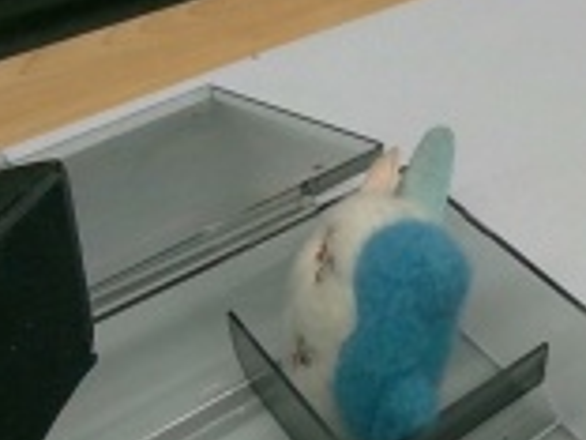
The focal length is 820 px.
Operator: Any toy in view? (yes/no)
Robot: yes
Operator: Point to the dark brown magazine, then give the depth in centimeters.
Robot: I can't answer that: there isn't a dark brown magazine in the photo.
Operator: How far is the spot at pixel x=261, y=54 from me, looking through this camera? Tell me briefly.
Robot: Around 37.1 cm.
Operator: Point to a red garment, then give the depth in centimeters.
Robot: I can't spot any red garment.
